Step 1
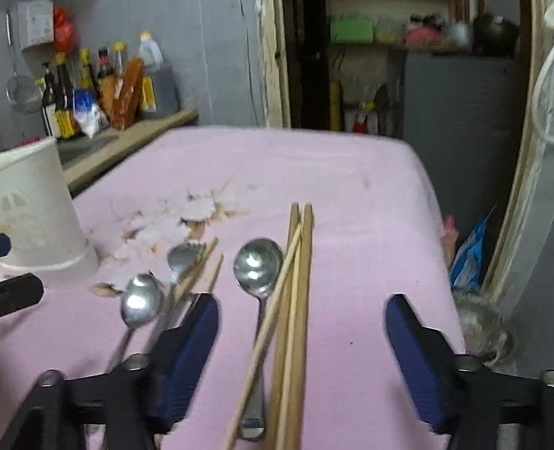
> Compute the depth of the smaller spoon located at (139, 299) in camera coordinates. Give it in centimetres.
22.8 centimeters
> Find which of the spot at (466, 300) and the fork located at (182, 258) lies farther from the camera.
the spot at (466, 300)
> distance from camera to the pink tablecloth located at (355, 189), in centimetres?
35.2 centimeters
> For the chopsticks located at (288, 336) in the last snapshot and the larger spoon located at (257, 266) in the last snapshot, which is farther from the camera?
the larger spoon
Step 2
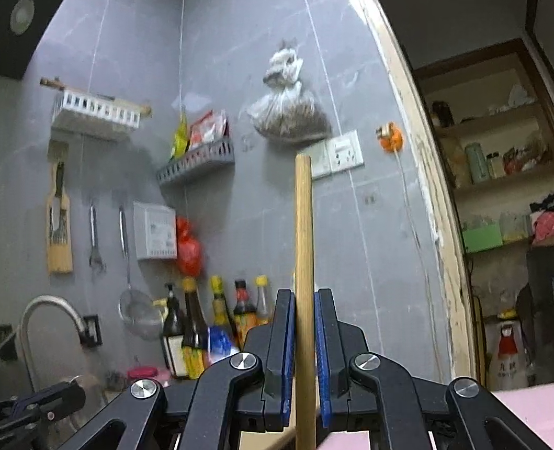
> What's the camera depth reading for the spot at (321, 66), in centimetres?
80.4 centimeters
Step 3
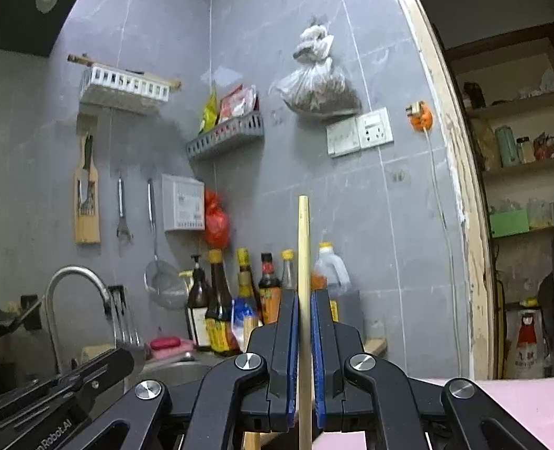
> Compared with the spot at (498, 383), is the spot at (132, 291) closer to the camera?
no
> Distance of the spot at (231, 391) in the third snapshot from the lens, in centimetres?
6.9 centimeters
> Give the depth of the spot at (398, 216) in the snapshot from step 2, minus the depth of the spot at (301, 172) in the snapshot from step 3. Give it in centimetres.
-18.2 centimeters
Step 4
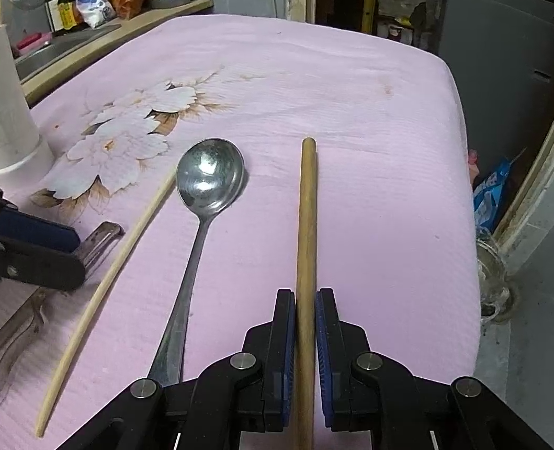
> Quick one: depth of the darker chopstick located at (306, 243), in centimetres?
15.0 centimeters
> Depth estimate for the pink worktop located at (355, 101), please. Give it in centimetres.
25.1 centimeters
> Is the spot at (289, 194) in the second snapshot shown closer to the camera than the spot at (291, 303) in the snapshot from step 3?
no
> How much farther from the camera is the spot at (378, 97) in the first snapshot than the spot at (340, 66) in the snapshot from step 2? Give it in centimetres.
83.0 centimeters
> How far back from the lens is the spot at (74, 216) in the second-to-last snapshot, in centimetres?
70.8 centimeters
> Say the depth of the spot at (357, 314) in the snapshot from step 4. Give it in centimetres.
13.0 centimeters
